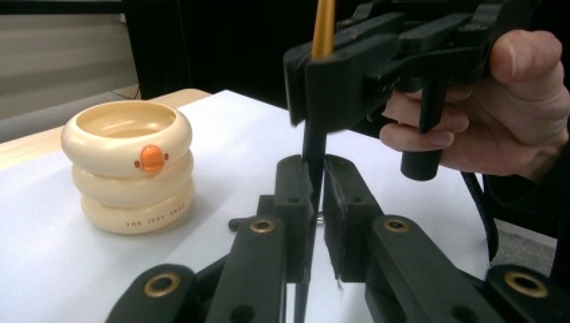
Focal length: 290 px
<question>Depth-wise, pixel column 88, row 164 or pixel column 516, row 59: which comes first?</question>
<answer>Pixel column 516, row 59</answer>
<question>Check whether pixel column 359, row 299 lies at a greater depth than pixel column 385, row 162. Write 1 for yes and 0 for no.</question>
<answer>0</answer>
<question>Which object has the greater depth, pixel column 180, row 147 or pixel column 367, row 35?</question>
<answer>Pixel column 180, row 147</answer>
